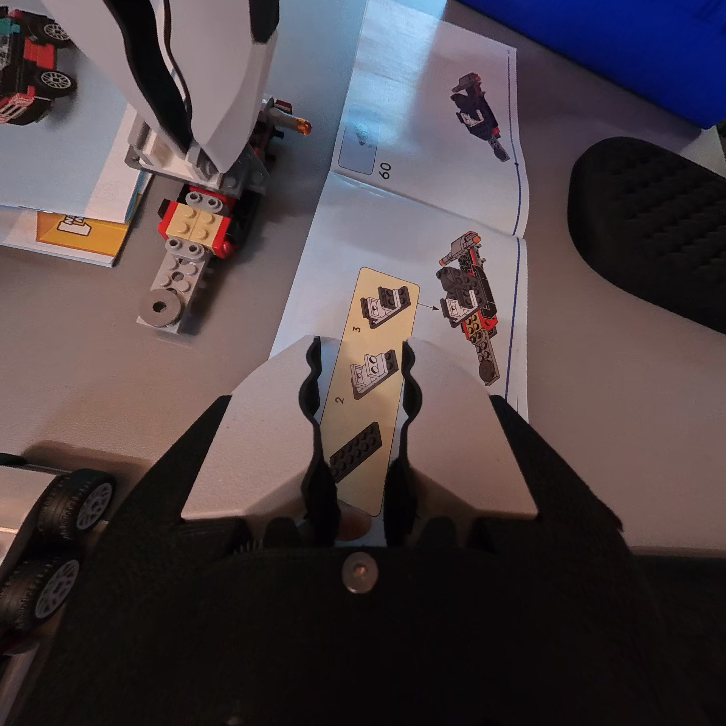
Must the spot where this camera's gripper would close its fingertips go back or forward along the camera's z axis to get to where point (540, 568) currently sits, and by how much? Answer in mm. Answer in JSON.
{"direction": "back", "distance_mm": 90}

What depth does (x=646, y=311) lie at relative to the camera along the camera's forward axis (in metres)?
0.199

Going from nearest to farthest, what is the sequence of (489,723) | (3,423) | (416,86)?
1. (489,723)
2. (3,423)
3. (416,86)

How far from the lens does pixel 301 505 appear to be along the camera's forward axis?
0.233 ft

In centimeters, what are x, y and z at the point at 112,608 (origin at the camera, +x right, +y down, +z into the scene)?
(-4.0, 3.9, 4.9)

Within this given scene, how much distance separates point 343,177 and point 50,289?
0.150 metres

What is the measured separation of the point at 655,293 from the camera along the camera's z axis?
196mm

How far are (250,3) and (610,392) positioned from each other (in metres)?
0.223

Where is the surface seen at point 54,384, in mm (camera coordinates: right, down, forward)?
(-120, 8, 119)

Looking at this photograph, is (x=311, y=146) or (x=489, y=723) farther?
(x=311, y=146)

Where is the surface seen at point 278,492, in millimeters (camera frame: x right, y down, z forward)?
(-18, 28, 66)

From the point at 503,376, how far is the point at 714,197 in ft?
0.725

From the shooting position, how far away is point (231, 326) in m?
0.140

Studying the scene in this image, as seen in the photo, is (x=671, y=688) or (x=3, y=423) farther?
(x=3, y=423)

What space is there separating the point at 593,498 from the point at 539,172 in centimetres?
23.4

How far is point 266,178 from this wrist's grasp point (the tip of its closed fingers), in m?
0.090

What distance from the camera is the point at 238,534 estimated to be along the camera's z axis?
0.060 meters

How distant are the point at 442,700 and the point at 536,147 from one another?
295 mm

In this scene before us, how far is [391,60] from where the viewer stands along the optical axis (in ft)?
0.703

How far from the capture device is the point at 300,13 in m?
0.207

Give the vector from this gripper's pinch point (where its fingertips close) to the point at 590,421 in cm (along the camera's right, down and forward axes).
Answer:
(12.6, 4.1, 2.3)

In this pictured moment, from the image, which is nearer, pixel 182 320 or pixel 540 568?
pixel 540 568

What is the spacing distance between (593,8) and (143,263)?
365 millimetres

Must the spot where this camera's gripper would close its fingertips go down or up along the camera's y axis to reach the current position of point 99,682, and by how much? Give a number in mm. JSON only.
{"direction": "down", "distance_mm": 51}

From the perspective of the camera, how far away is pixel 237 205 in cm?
14.7

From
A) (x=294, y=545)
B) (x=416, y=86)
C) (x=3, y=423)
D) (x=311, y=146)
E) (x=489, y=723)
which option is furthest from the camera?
(x=416, y=86)

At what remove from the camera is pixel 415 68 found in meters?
0.217
